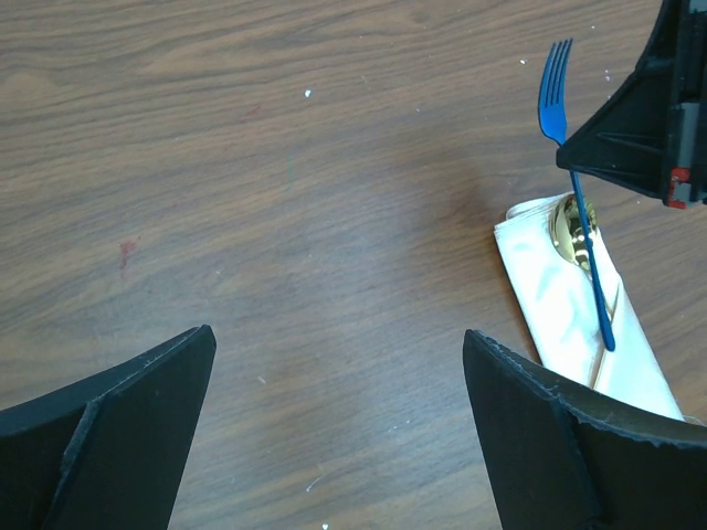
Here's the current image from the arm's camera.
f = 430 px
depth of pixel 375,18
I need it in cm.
Roughly 35.4 cm

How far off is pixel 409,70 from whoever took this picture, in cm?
Roughly 35.0 cm

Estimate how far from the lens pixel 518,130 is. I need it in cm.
Roughly 35.7 cm

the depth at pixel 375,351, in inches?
Roughly 12.0 in

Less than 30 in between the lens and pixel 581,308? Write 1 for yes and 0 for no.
1

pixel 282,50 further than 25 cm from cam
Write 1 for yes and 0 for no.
1

